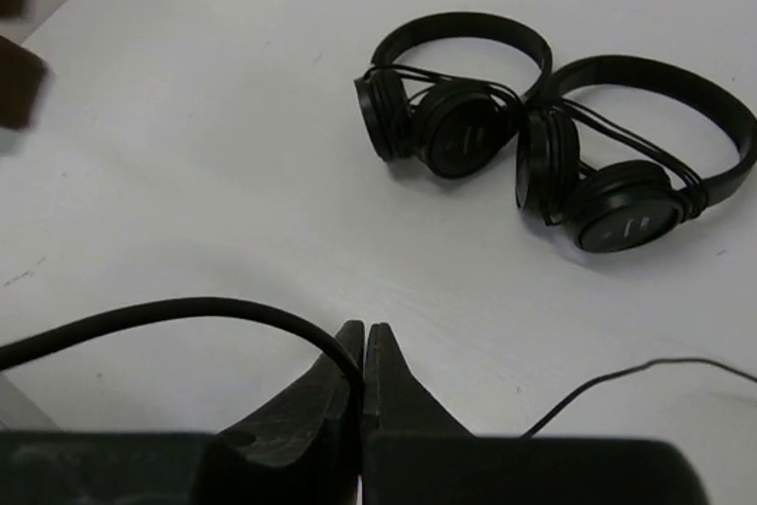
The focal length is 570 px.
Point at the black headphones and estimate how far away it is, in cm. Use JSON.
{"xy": [625, 205], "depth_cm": 32.9}
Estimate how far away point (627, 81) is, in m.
0.435
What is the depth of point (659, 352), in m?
0.347
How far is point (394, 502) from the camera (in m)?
0.031
